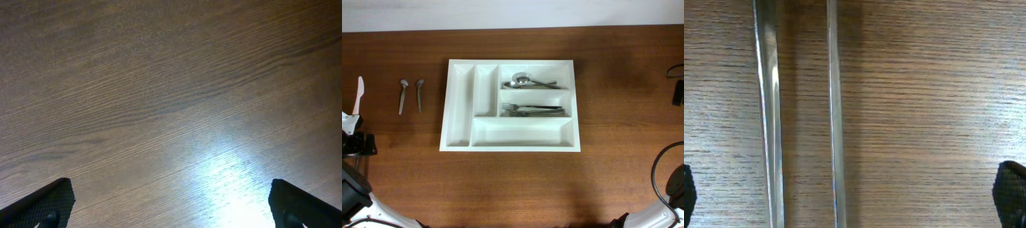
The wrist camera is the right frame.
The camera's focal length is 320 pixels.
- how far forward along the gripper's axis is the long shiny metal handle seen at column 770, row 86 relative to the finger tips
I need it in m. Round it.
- 0.03 m
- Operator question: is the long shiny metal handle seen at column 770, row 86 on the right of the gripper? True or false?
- false
